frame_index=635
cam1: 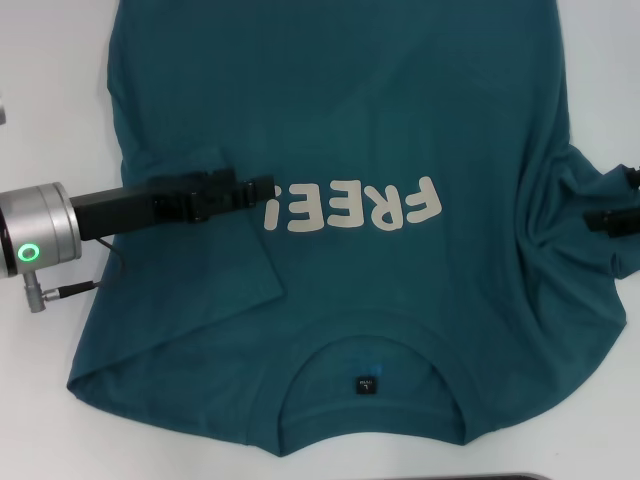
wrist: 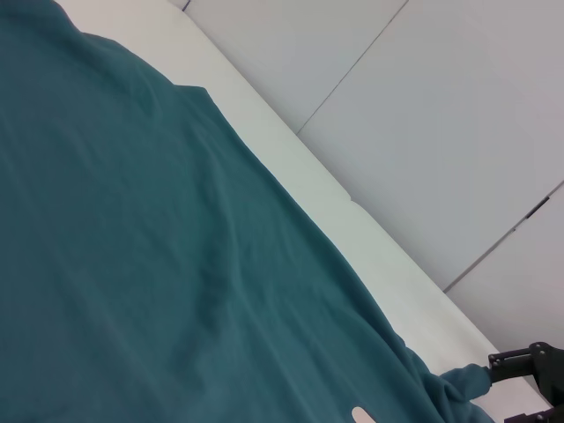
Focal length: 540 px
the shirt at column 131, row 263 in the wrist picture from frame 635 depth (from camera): 0.329 m.
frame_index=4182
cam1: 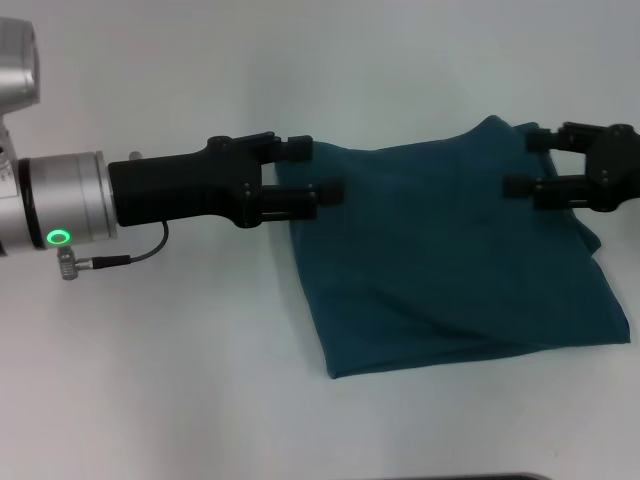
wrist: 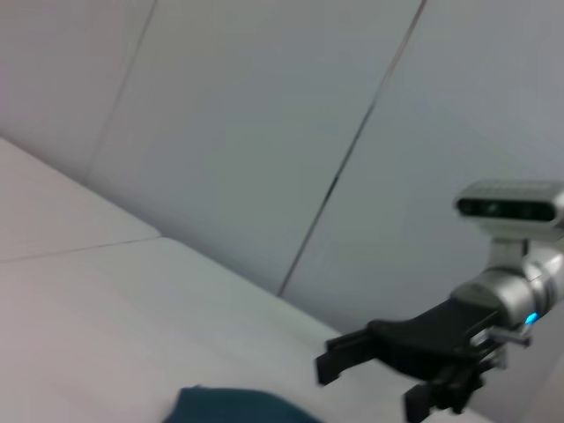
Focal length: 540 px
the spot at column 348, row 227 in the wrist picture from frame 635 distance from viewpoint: 0.739 m.
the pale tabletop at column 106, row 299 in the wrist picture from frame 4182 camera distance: 0.558 m.
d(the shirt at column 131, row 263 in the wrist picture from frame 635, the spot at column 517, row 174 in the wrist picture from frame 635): 0.664 m.
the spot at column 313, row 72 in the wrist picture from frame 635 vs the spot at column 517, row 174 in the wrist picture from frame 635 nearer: The spot at column 517, row 174 in the wrist picture from frame 635.
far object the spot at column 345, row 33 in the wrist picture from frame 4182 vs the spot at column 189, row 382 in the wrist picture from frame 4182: The spot at column 345, row 33 in the wrist picture from frame 4182.
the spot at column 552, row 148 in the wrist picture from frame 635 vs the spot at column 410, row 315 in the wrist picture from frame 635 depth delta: 0.160 m.
